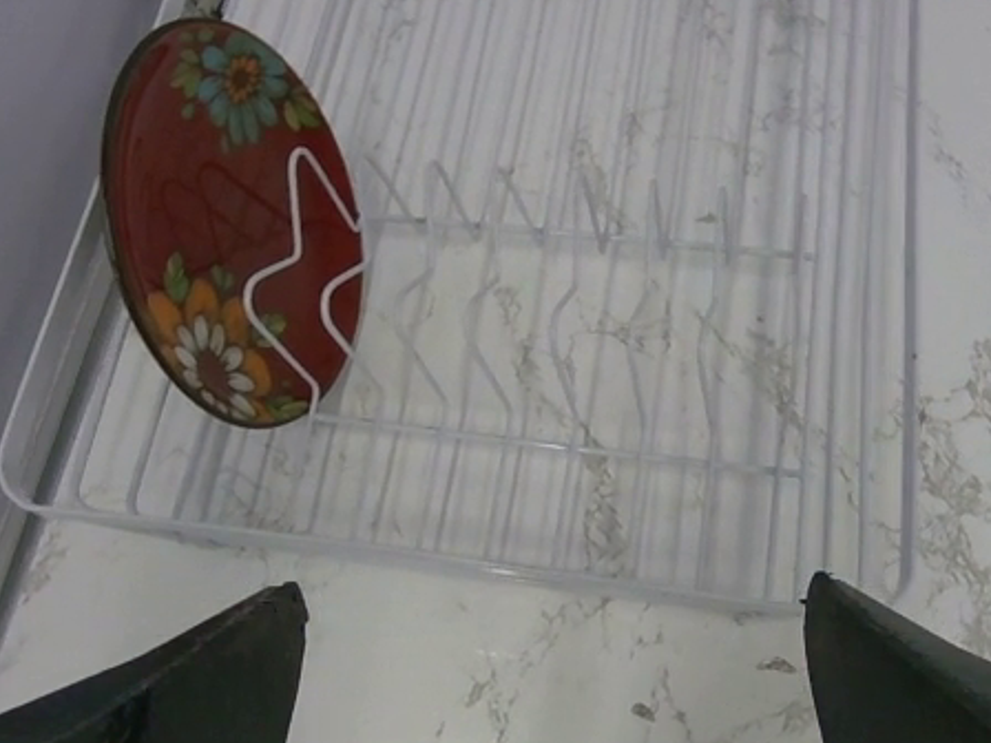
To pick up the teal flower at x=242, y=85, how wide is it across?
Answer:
About 1.8 inches
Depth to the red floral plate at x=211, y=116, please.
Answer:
About 13.4 inches
